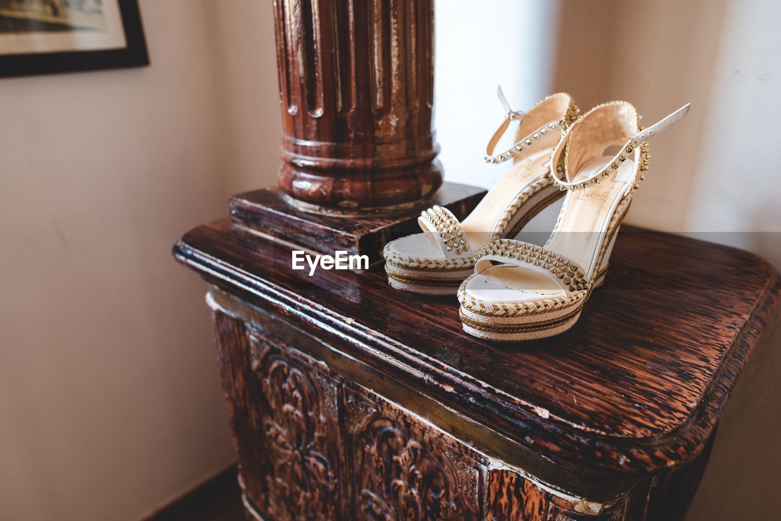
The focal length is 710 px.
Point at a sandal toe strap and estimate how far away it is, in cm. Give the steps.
Pixel: (533, 262)
Opposite edges: (482, 247), (587, 280)
Size in pixels = sqrt((587 - 482)^2 + (280 - 247)^2) = 110 px
Actual size: about 8.3 cm
Distance from the camera = focal length * actual size / size in pixels = 710 * 8.3 / 110 = 53.6 cm
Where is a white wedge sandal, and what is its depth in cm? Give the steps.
Pixel: (575, 237)
Opposite edges: (495, 338), (685, 106)
Size in pixels = sqrt((685 - 495)^2 + (338 - 106)^2) = 300 px
Actual size: about 24.1 cm
Distance from the camera = focal length * actual size / size in pixels = 710 * 24.1 / 300 = 57.0 cm
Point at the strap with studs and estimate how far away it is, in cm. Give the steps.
Pixel: (619, 158)
Opposite edges: (554, 180), (688, 111)
Size in pixels = sqrt((688 - 554)^2 + (180 - 111)^2) = 151 px
Actual size: about 11.4 cm
Distance from the camera = focal length * actual size / size in pixels = 710 * 11.4 / 151 = 53.6 cm
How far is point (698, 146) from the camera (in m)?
0.69
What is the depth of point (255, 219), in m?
0.77
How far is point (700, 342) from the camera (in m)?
0.53
